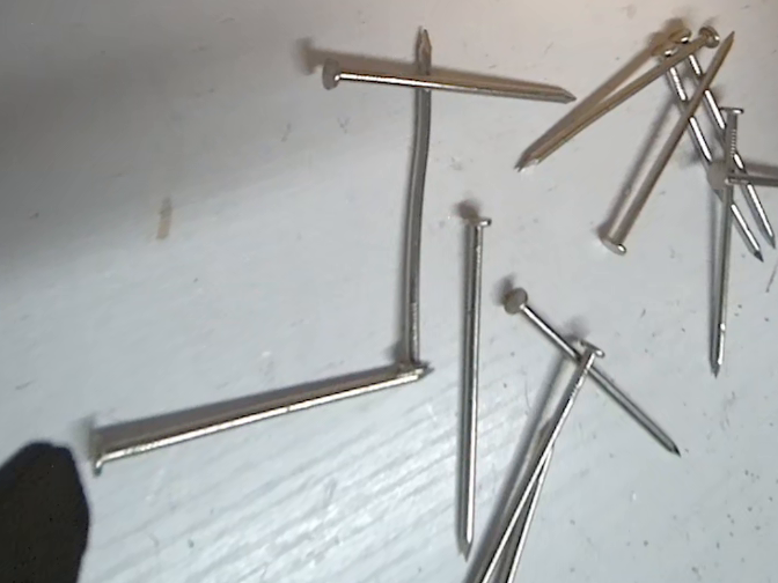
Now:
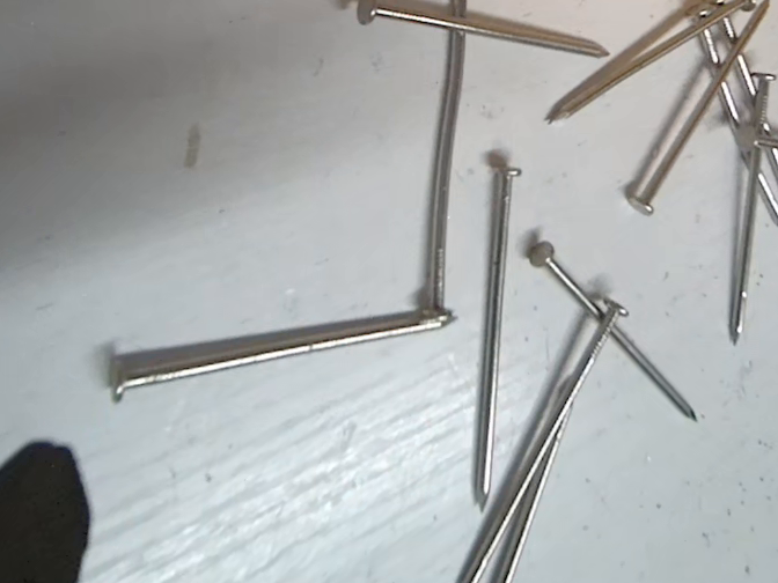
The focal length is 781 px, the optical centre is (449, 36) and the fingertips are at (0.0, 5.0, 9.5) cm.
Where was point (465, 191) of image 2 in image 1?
[438, 244]
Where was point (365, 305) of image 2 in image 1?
[341, 363]
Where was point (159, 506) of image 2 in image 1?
[142, 574]
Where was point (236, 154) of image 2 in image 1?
[208, 222]
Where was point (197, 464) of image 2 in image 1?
[179, 530]
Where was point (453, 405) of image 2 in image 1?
[434, 456]
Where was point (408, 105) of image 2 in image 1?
[377, 163]
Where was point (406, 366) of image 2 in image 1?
[385, 420]
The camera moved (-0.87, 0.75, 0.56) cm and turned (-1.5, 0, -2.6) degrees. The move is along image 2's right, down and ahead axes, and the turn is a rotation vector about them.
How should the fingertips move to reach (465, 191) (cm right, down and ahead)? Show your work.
In image 1: (438, 244)
Lens distortion: small
With the camera's turn undone = (438, 244) rotated by (1.5, 0, 2.6) degrees = (429, 222)
Disparity in x = 429 - 465 = -36 px
Pixels from centre = 429 - 449 = -20 px
Depth = (focal length · move right - pixels from centre · move ahead) / disparity = (781 · (-0.87) - (-20) · 0.56) / (-36) = (-679.47 - (-11.2)) / (-36) = -668.27 / (-36) = 18.6 cm
Right of the camera ≈ 0.4 cm
Down from the camera ≈ 3.5 cm
From the fingertips = (right, down, depth) - fingertips = (0.4, 3.5, 18.6) - (0.0, 5.0, 9.5) = (0.4, -1.5, 9.1) cm
Would closing now pinch that exact spot? no
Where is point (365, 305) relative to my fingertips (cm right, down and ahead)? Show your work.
In image 1: (341, 363)
Lens distortion: small
With the camera's turn undone = (341, 363) rotated by (1.5, 0, 2.6) degrees = (328, 334)
Disparity in x = 328 - 365 = -37 px
Pixels from centre = 328 - 449 = -121 px
Depth = (focal length · move right - pixels from centre · move ahead) / disparity = (781 · (-0.87) - (-121) · 0.56) / (-37) = (-679.47 - (-67.76)) / (-37) = -611.71 / (-37) = 16.5 cm
Right of the camera ≈ -1.8 cm
Down from the camera ≈ 5.3 cm
From the fingertips = (right, down, depth) - fingertips = (-1.8, 5.3, 16.5) - (0.0, 5.0, 9.5) = (-1.8, 0.3, 7.0) cm
Would closing now pinch that exact spot? no
